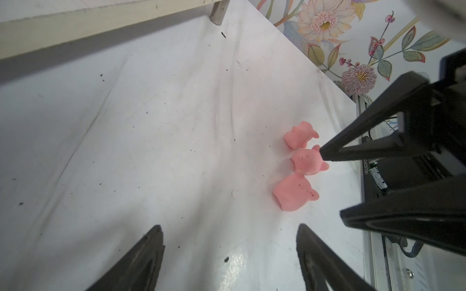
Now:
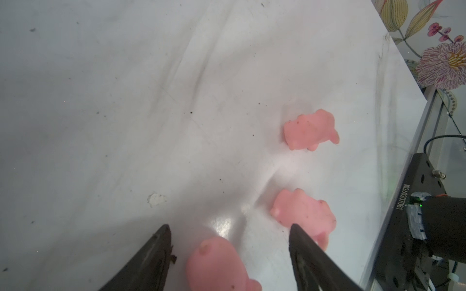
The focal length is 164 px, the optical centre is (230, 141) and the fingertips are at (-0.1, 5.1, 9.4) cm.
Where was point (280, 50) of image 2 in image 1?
[265, 93]
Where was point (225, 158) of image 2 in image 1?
[260, 162]
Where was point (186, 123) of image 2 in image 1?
[234, 146]
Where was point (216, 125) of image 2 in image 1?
[249, 144]
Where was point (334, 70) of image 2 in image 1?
[297, 97]
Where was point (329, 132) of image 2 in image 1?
[312, 132]
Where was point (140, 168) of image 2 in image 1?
[221, 177]
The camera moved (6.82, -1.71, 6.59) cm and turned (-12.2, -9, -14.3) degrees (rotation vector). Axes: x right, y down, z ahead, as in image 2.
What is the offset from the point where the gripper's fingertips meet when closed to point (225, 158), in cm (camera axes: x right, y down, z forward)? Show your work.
In image 1: (260, 162)
Lens distortion: small
Corrected for the turn = (260, 162) rotated by (12.2, 9, 14.3) degrees = (285, 138)
Parallax in x = 285 − 225 = 60 px
Pixels from centre = 285 − 230 = 55 px
Depth = (focal length × move right − pixels from centre × move ahead) ÷ parallax = (164 × 6.82 − 55 × 6.59) ÷ 60 = (1118.48 − 362.45) ÷ 60 = 756.03 ÷ 60 = 12.6 cm
Right of the camera = (x − centre x) × depth ÷ focal length = (225 − 230) × 12.6 ÷ 164 = -0.4 cm
Down from the camera = (y − centre y) × depth ÷ focal length = (158 − 141) × 12.6 ÷ 164 = 1.3 cm
From the fingertips = (right, down, depth) − fingertips = (-0.4, 1.3, 12.6) − (-0.1, 5.1, 9.4) = (-0.3, -3.8, 3.2) cm
If I closed now, would that point be between the fingertips? no
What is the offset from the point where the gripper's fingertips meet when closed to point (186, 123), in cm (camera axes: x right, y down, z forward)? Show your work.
In image 1: (234, 146)
Lens distortion: small
Corrected for the turn = (234, 146) rotated by (12.2, 9, 14.3) degrees = (263, 115)
Parallax in x = 263 − 186 = 77 px
Pixels from centre = 263 − 230 = 33 px
Depth = (focal length × move right − pixels from centre × move ahead) ÷ parallax = (164 × 6.82 − 33 × 6.59) ÷ 77 = (1118.48 − 217.47) ÷ 77 = 901.01 ÷ 77 = 11.7 cm
Right of the camera = (x − centre x) × depth ÷ focal length = (186 − 230) × 11.7 ÷ 164 = -3.1 cm
Down from the camera = (y − centre y) × depth ÷ focal length = (123 − 141) × 11.7 ÷ 164 = -1.3 cm
From the fingertips = (right, down, depth) − fingertips = (-3.1, -1.3, 11.7) − (-0.1, 5.1, 9.4) = (-3.0, -6.4, 2.3) cm
If I closed now, would that point be between the fingertips? no
